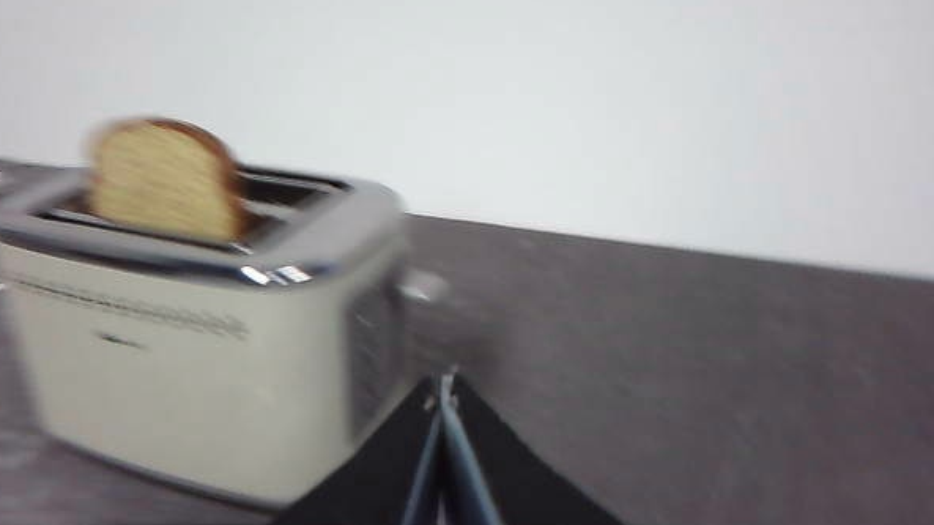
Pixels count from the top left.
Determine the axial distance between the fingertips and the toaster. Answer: 24.5 cm
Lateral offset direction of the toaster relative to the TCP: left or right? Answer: Left
